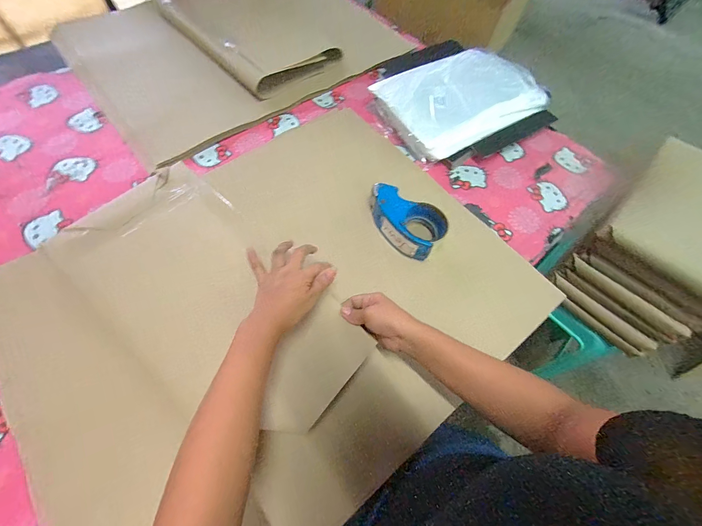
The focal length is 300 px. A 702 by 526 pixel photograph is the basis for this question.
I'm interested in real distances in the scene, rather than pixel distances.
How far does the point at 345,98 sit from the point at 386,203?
37.7cm

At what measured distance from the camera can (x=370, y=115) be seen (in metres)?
0.695

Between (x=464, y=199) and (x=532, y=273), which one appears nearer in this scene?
(x=532, y=273)

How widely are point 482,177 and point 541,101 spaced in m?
0.248

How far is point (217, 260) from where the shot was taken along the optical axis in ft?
1.705

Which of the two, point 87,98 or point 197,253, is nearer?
point 197,253

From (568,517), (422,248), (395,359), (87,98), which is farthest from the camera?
(87,98)

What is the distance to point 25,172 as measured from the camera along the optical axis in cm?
59.1

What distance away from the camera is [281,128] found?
2.235ft

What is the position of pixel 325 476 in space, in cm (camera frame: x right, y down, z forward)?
(-3.2, 27.3, 37.7)

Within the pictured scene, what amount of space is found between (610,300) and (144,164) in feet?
3.539

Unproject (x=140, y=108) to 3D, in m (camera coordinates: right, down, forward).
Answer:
(-0.487, -0.357, 0.684)

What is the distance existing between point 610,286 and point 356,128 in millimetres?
683

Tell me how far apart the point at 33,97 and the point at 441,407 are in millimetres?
1065

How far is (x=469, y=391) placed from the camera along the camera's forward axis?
0.360 meters

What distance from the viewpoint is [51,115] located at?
66.4 cm

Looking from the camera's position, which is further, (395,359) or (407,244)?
(407,244)

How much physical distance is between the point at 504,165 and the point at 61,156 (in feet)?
3.136

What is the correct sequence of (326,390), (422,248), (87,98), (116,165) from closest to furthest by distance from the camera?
(326,390) → (422,248) → (116,165) → (87,98)

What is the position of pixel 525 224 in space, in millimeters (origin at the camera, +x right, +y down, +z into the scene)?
(348, -77, 588)

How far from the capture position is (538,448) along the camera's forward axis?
1.022 feet

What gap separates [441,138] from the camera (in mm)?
638

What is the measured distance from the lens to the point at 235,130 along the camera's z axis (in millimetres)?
678
